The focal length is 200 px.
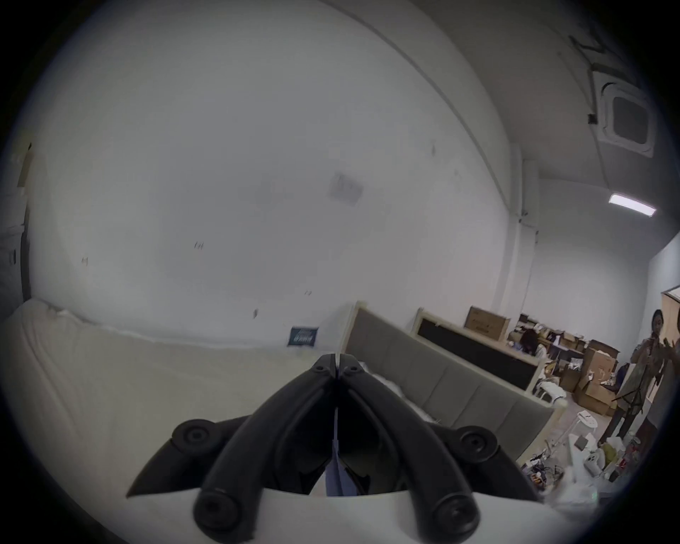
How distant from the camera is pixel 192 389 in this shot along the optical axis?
18.52 inches

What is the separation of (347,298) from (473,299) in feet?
8.03

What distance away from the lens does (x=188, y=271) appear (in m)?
0.73

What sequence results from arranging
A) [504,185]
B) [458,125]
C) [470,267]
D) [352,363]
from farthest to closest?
1. [504,185]
2. [470,267]
3. [458,125]
4. [352,363]

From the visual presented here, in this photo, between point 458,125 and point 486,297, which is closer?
point 458,125

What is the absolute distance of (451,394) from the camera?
1.993 ft

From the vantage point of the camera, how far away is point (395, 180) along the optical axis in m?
1.29

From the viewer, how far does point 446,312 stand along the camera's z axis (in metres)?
2.15

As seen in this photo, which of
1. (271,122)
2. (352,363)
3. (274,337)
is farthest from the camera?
(274,337)

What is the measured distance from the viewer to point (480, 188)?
7.043 ft

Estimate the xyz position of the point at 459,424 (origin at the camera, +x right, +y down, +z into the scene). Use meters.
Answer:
(0.452, 0.577, 0.525)

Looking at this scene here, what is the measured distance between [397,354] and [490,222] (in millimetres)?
2923

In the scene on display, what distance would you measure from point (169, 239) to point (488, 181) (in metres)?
3.66

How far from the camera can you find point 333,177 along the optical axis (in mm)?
1035

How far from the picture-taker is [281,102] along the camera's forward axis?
76.3 cm

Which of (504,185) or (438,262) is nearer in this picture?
(438,262)

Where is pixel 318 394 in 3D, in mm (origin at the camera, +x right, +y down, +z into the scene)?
(-9, 52, 75)

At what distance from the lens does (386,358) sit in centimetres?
91.8

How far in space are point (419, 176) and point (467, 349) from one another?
141.2 cm

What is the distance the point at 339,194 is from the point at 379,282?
0.66 m

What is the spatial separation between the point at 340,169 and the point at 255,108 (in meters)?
0.58

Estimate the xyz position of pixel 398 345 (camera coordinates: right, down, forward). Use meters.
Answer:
(0.277, 0.347, 0.885)

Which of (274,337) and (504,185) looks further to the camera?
(504,185)
